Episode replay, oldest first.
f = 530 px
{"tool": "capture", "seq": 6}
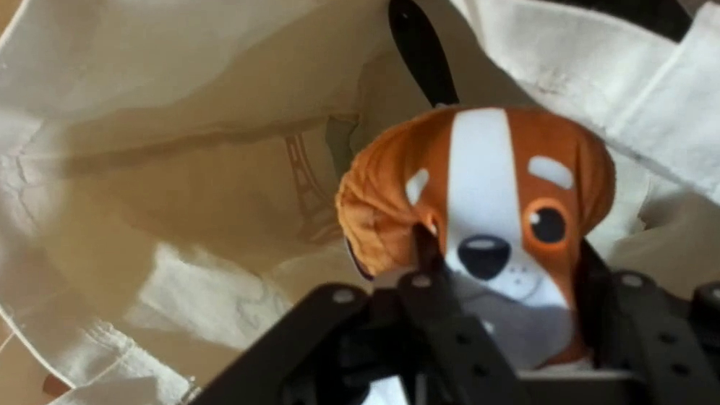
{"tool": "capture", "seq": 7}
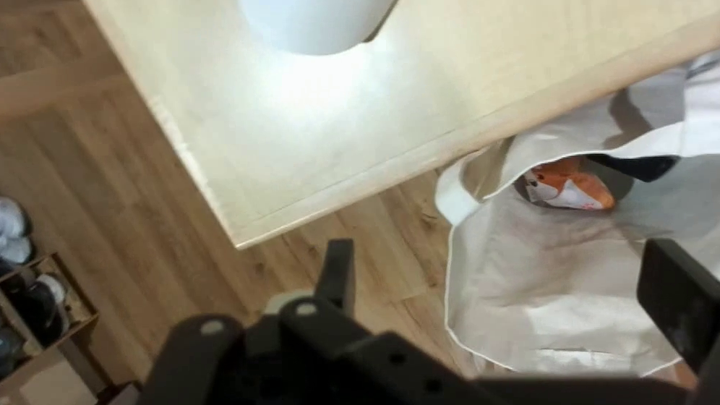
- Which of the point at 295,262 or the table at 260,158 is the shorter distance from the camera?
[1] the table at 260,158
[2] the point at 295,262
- [1]
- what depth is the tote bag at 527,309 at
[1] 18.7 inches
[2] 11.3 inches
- [1]
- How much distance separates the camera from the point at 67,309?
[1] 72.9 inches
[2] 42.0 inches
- [1]
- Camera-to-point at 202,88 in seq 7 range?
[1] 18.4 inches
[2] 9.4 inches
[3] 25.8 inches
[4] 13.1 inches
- [1]
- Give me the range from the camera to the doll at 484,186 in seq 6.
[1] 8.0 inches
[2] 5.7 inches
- [2]
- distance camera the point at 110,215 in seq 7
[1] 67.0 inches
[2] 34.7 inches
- [1]
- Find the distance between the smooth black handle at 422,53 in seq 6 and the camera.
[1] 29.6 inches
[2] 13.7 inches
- [2]
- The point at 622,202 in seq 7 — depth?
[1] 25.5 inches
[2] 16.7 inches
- [1]
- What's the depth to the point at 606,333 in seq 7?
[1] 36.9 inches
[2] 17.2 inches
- [2]
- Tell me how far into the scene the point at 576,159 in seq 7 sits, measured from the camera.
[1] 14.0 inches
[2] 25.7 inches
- [2]
